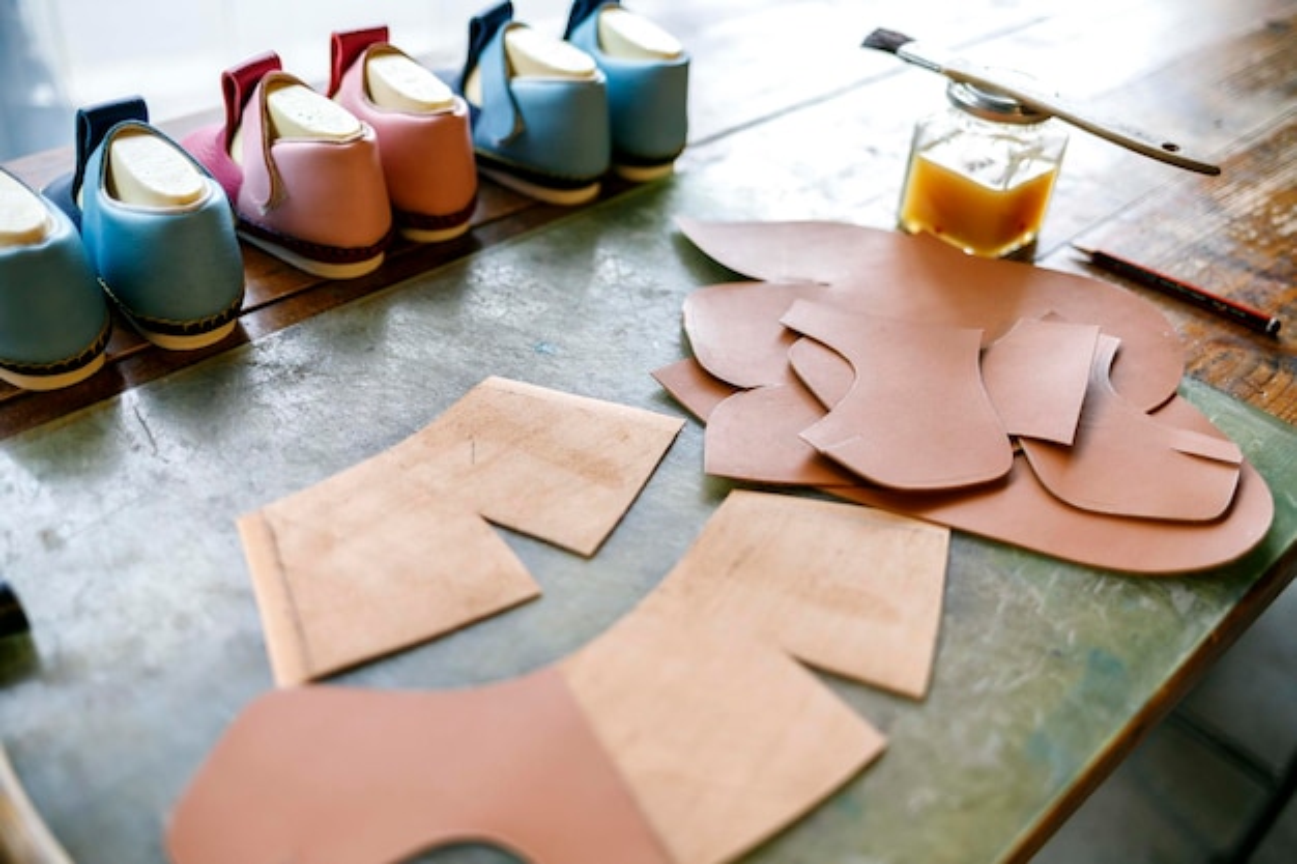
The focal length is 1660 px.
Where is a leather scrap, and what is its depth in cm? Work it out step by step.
Location: (438, 527)
Endpoints: (264, 618), (678, 419)
Apparent span = √((678 − 264)² + (618 − 419)²) = 459 px
Real span ≈ 18.7 cm
Depth = focal length × real span / apparent span = 1660 × 18.7 / 459 = 67.6 cm
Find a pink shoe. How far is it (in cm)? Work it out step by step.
Location: (299, 173)
Endpoints: (224, 73), (371, 270)
Apparent span = √((371 − 224)² + (270 − 73)²) = 246 px
Real span ≈ 11.8 cm
Depth = focal length × real span / apparent span = 1660 × 11.8 / 246 = 79.6 cm
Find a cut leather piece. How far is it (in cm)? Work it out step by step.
Location: (947, 289)
Endpoints: (678, 222), (1179, 347)
Apparent span = √((1179 − 678)² + (347 − 222)²) = 516 px
Real span ≈ 26.0 cm
Depth = focal length × real span / apparent span = 1660 × 26.0 / 516 = 83.6 cm
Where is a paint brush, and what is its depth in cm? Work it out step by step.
Location: (1032, 100)
Endpoints: (871, 34), (1219, 170)
Apparent span = √((1219 − 871)² + (170 − 34)²) = 374 px
Real span ≈ 19.0 cm
Depth = focal length × real span / apparent span = 1660 × 19.0 / 374 = 84.3 cm
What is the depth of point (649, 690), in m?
0.614
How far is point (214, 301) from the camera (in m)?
0.749
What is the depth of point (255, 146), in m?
0.791
